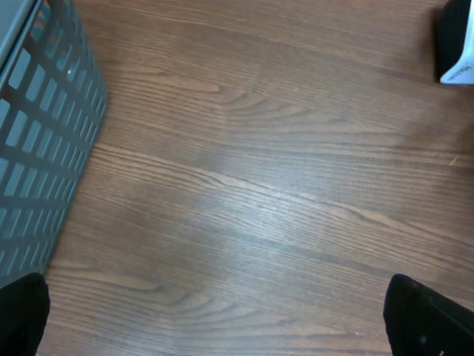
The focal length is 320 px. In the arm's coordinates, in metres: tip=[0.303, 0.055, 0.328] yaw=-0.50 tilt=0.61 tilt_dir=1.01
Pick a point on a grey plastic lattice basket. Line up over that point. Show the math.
Grey plastic lattice basket: at (1, 87)
Going straight down, the gripper lands at: (200, 243)
Error right in the picture ≈ -0.122 m
Error up in the picture ≈ 0.101 m
Picture right, in the arm's axes = (cos(yaw), sin(yaw)) = (cos(-0.50), sin(-0.50)) = (0.878, -0.479)
Picture up, in the arm's axes = (-sin(yaw), cos(yaw)) = (0.479, 0.878)
Move = error right × picture right + error up × picture up = -0.122 × (0.878, -0.479) + 0.101 × (0.479, 0.878) = (-0.059, 0.147) m
New position = tip + move = (0.303, 0.055) + (-0.059, 0.147) = (0.244, 0.202) m
Length of the move = √((-0.059)² + 0.147²) = 0.158 m
Lined up before the move (within 0.02 m)? 0.158 ≥ 0.02, so no
